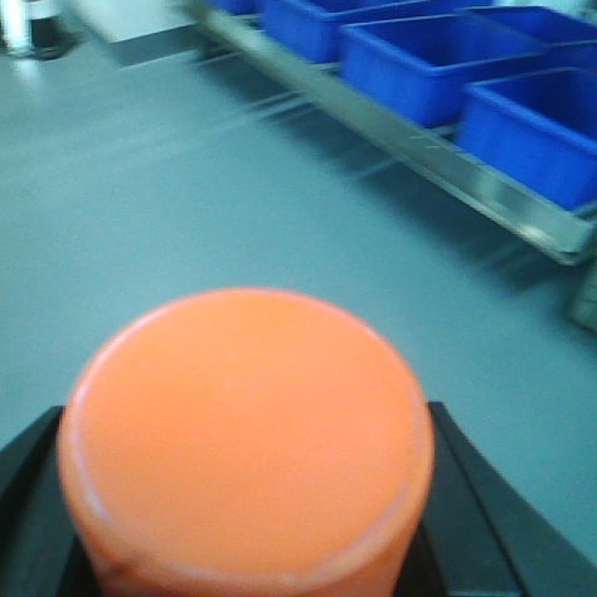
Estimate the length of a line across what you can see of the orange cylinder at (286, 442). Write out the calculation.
True span ≈ 5.1 cm
Edge pixels: (57, 442), (433, 442)
Span in pixels = 433 − 57 = 376 px
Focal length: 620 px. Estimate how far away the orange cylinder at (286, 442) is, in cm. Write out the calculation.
Depth = focal length × true span / span in pixels = 620 × 5.1 / 376 = 8.4 cm
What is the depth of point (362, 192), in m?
1.96
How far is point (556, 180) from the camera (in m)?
1.49
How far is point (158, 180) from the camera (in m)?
1.96
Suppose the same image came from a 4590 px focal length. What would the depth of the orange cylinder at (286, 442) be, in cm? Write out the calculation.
Depth = focal length × true span / span in pixels = 4590 × 5.1 / 376 = 62.3 cm
